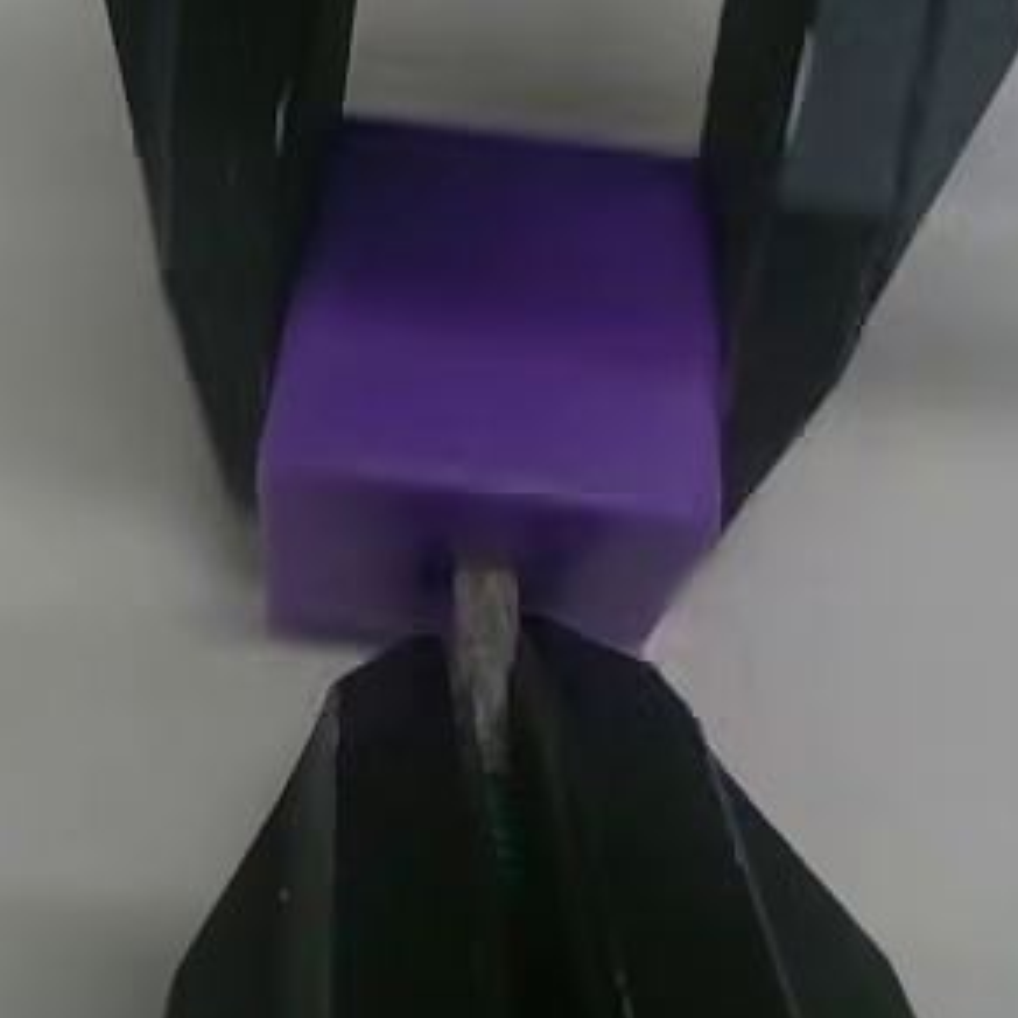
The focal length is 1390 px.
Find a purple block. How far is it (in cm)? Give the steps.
Location: (502, 355)
Edges: (277, 378), (717, 390)
Size in pixels = √((717 - 277)² + (390 - 378)²) = 440 px
Actual size ≈ 2.8 cm
Distance from the camera = focal length · actual size / size in pixels = 1390 · 2.8 / 440 = 8.8 cm
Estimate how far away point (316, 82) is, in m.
0.09
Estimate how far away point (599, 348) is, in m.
0.09
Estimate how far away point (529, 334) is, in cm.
8.8
